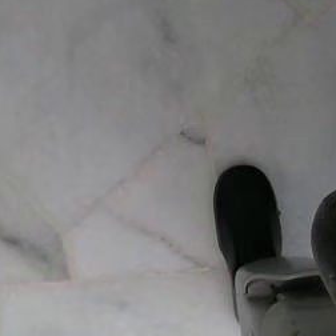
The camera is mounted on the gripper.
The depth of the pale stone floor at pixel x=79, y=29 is 66.9 centimeters.
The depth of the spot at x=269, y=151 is 65.6 centimeters.
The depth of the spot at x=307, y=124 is 65.2 centimeters.
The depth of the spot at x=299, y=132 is 65.3 centimeters.
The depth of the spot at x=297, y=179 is 65.5 centimeters.
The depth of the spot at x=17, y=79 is 67.6 centimeters.
